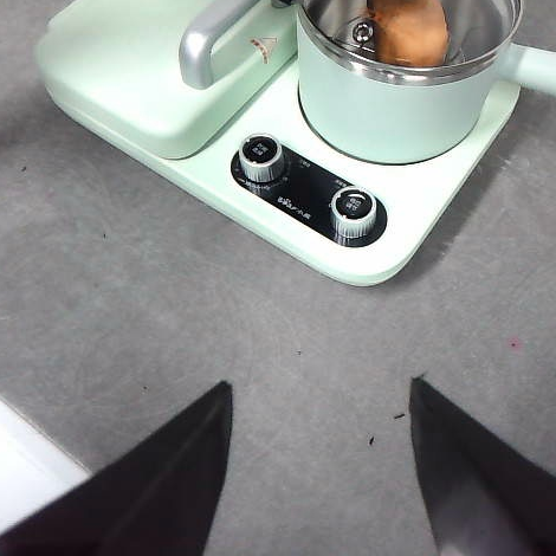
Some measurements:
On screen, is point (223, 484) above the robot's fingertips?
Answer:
No.
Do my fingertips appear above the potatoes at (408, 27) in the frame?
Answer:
No.
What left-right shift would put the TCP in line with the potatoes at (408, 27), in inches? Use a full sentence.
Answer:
The left/right gap between the gripper fingers and the potatoes at (408, 27) measures 2.4 in right.
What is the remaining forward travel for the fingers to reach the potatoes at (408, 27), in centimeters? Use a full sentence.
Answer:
Moving straight along its axis, the tool tip reaches the level of the potatoes at (408, 27) after 30.0 cm.
